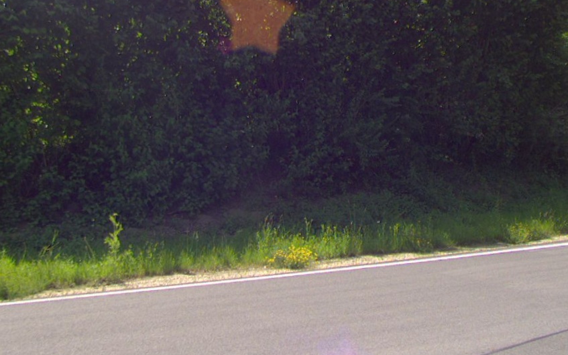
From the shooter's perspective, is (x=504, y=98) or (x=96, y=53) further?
(x=504, y=98)

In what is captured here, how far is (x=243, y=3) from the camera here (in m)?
13.9

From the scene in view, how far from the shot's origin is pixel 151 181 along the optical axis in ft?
41.5

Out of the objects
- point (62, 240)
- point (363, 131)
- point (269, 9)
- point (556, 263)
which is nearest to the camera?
point (556, 263)

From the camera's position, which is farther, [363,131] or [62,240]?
[363,131]

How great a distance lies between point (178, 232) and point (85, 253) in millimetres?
2551

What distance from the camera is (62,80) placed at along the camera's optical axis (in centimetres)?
1278

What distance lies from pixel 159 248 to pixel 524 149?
1354 cm

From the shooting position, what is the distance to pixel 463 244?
37.8 feet

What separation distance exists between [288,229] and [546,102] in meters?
11.3

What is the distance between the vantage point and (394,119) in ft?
52.7

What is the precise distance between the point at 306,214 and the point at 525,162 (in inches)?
363

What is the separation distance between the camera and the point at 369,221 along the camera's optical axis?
13.2m

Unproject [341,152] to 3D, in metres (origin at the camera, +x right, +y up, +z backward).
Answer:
(1.40, 0.61, -16.58)

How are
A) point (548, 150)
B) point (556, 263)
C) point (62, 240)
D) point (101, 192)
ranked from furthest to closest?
point (548, 150), point (101, 192), point (62, 240), point (556, 263)

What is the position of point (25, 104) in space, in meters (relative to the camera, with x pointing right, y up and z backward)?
(-4.79, 1.31, -12.05)

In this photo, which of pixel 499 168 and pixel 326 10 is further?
pixel 499 168

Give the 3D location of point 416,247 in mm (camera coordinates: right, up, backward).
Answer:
(2163, -1108, -11174)

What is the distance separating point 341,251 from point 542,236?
4.21 metres

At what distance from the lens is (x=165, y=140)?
1312 cm

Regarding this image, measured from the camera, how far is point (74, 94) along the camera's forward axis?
14.4 m

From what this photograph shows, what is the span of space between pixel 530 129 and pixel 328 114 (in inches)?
286

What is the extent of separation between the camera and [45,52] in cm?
1192
